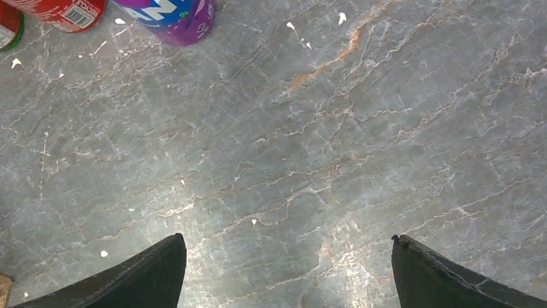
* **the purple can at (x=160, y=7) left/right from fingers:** 0.09 m left
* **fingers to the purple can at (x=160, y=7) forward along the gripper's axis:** 0.19 m
